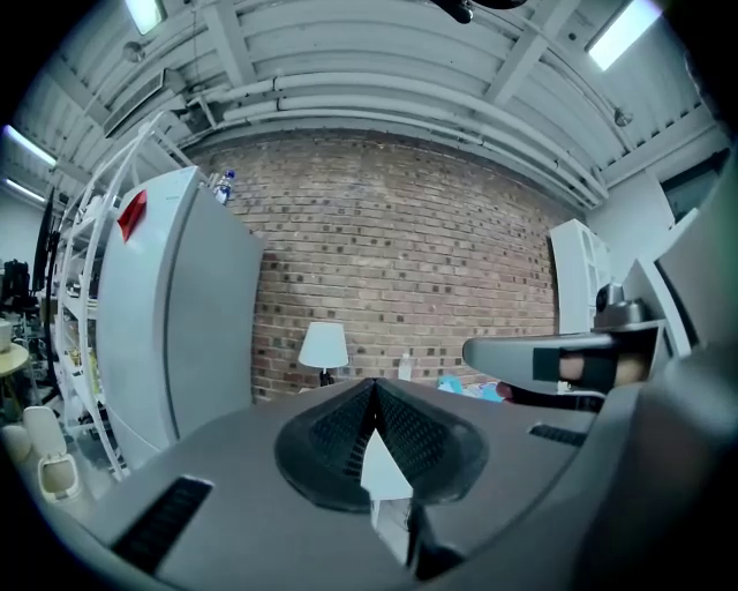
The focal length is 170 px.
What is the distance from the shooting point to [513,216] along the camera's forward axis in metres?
1.048

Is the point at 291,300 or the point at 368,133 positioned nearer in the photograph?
the point at 291,300

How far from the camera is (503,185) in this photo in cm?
108.4

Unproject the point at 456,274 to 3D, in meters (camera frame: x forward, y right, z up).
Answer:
(0.946, 0.490, 0.103)

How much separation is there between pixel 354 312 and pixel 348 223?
1.616 feet

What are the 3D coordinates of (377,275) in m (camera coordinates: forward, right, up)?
(0.910, 0.034, 0.088)

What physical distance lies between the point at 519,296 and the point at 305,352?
1.320 m

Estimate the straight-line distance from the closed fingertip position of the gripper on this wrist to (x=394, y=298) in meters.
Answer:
0.801

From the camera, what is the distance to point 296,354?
0.827 meters

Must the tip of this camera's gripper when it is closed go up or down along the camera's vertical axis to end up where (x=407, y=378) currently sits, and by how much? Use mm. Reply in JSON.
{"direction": "down", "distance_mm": 370}

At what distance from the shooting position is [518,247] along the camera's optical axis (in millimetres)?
1014

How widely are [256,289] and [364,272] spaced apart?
598 millimetres

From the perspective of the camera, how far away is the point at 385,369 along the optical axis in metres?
0.853

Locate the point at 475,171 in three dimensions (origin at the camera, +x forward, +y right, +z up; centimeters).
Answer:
(107.3, 81.0, 93.6)

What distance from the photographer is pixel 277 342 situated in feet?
2.710

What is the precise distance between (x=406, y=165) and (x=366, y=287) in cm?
88.6

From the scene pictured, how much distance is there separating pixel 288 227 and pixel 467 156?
1458 millimetres

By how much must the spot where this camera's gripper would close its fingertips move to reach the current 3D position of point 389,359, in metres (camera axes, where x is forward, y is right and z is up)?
(0.751, 0.085, -0.295)

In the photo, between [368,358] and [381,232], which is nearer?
[368,358]

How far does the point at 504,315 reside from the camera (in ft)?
3.086

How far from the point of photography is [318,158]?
3.208 feet

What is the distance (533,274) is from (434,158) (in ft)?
3.655

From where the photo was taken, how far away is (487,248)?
986 millimetres

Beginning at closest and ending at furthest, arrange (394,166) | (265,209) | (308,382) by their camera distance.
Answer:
(308,382) < (265,209) < (394,166)

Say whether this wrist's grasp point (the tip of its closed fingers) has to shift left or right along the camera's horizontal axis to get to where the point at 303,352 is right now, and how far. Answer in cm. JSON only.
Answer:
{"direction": "left", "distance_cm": 28.2}

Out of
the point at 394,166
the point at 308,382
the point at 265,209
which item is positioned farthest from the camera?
the point at 394,166
